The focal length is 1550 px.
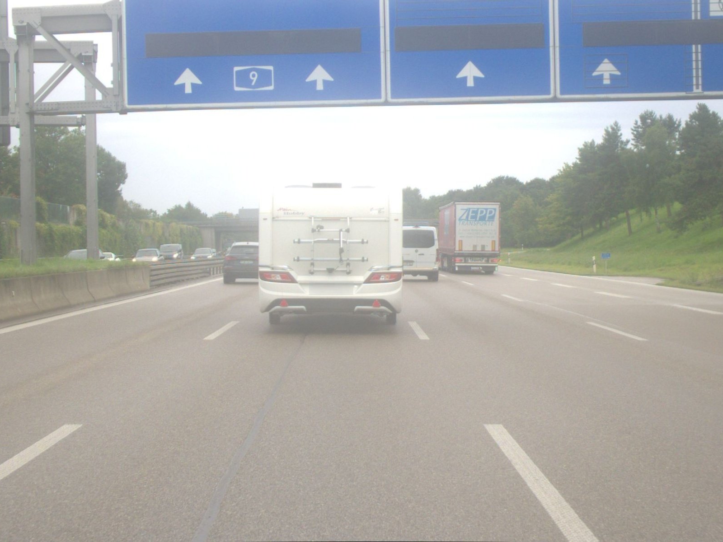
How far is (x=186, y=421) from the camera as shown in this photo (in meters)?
13.4

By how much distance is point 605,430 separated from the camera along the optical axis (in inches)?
506

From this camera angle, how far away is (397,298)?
24.9 m

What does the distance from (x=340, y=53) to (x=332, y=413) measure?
2764 centimetres

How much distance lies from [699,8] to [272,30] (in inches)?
443

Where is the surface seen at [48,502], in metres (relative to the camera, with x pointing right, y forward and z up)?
(-1.85, 9.16, -1.36)

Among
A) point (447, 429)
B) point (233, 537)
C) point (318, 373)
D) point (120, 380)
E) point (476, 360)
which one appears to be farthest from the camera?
point (476, 360)

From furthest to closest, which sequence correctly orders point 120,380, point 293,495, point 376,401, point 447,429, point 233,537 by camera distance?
1. point 120,380
2. point 376,401
3. point 447,429
4. point 293,495
5. point 233,537

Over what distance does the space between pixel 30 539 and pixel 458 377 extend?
10.1 m

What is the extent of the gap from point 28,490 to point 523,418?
538 cm

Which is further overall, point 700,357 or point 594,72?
point 594,72

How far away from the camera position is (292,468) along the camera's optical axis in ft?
35.0

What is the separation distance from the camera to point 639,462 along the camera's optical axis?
1094 centimetres

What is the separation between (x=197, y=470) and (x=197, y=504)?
1.52 m

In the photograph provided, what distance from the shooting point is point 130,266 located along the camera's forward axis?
4542 centimetres

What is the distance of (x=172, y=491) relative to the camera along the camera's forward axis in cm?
956

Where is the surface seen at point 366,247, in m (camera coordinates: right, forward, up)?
(0.08, 24.97, 0.38)

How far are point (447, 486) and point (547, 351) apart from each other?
12620 mm

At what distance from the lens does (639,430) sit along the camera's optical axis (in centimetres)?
1291

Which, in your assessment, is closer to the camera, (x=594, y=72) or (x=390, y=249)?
(x=390, y=249)

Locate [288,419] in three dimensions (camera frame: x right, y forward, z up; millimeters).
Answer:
(-637, 13555, -1291)

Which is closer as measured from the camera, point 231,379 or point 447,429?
point 447,429

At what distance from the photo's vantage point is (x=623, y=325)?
28.8m
